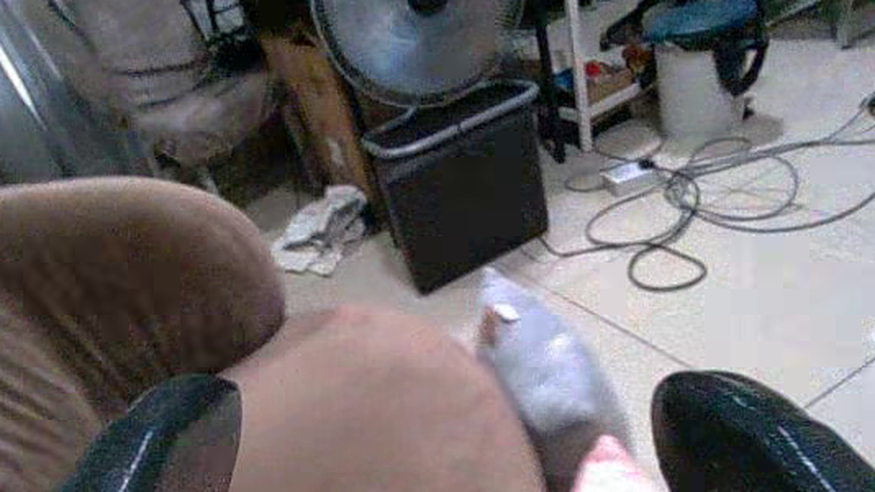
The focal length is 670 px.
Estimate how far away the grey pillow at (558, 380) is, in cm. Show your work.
Actual span ~ 10.2 cm
Opposite edges: (513, 402), (597, 362)
Span in pixels = sqrt((597 - 513)**2 + (402 - 362)**2) = 93 px
Depth = focal length * actual span / span in pixels = 670 * 10.2 / 93 = 73.5 cm
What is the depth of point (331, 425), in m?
0.701
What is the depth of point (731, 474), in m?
0.082
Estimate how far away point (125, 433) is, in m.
0.079
